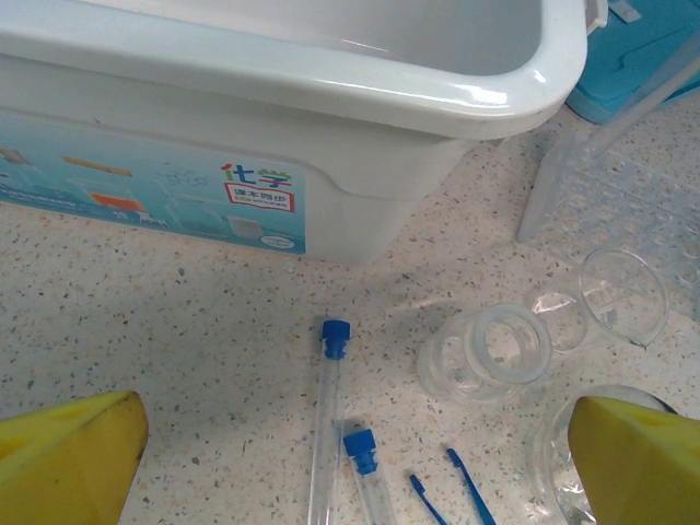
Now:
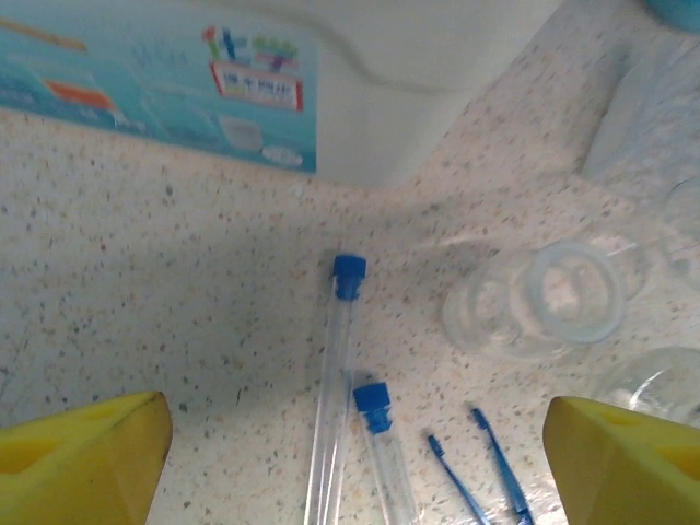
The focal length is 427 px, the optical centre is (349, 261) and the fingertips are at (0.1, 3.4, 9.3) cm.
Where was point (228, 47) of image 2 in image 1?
[239, 175]
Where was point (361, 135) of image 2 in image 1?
[340, 226]
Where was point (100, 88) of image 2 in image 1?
[135, 198]
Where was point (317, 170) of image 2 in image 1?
[306, 251]
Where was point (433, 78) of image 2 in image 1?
[388, 193]
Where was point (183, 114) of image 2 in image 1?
[198, 214]
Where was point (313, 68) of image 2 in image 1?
[302, 186]
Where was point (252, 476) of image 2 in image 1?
[257, 520]
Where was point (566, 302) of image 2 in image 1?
[512, 352]
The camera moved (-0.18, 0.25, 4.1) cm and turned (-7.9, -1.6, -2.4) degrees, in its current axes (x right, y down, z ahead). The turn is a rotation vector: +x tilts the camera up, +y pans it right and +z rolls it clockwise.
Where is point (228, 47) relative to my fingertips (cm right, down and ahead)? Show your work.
Match in image 1: (239, 175)
Lens distortion: small
With the camera's turn undone = (239, 175) rotated by (7.9, 1.6, 2.4) degrees = (253, 108)
Parallax in y = 108 - 47 = 61 px
Pixels from centre = 108 - 261 = -153 px
Depth = (focal length × move down - pixels from centre × move ahead) / parallax = (427 × 0.25 - (-153) × 4.1) / 61 = (106.75 - (-627.3)) / 61 = 734.05 / 61 = 12.0 cm
Right of the camera = (x - centre x) × depth / focal length = (228 - 349) × 12.0 / 427 = -3.4 cm
Down from the camera = (y - centre y) × depth / focal length = (47 - 261) × 12.0 / 427 = -6.0 cm
Offset = (right, down, depth) - fingertips = (-3.4, -6.0, 12.0) - (0.1, 3.4, 9.3) = (-3.5, -9.4, 2.7) cm
Between the fingers? no
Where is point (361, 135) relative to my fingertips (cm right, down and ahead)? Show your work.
Match in image 1: (340, 226)
Lens distortion: small
With the camera's turn undone = (340, 226) rotated by (7.9, 1.6, 2.4) degrees = (355, 166)
Parallax in y = 166 - 135 = 31 px
Pixels from centre = 166 - 261 = -95 px
Depth = (focal length × move down - pixels from centre × move ahead) / parallax = (427 × 0.25 - (-95) × 4.1) / 31 = (106.75 - (-389.5)) / 31 = 496.25 / 31 = 16.0 cm
Right of the camera = (x - centre x) × depth / focal length = (361 - 349) × 16.0 / 427 = 0.4 cm
Down from the camera = (y - centre y) × depth / focal length = (135 - 261) × 16.0 / 427 = -4.7 cm
Offset = (right, down, depth) - fingertips = (0.4, -4.7, 16.0) - (0.1, 3.4, 9.3) = (0.3, -8.1, 6.7) cm
Between the fingers? no
